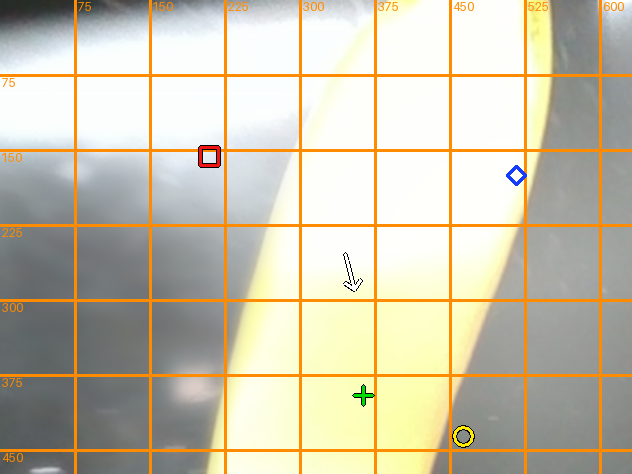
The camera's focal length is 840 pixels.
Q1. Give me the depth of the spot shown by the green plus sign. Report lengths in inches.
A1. Approximately 4.5 inches.

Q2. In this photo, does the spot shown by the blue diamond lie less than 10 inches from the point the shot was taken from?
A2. Yes.

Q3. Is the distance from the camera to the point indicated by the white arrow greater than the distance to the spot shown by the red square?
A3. No.

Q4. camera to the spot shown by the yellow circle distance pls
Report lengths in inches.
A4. Approximately 6.9 inches.

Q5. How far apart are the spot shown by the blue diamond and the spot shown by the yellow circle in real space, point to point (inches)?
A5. Approximately 3.2 inches.

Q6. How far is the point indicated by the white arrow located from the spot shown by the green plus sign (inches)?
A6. Approximately 0.6 inches.

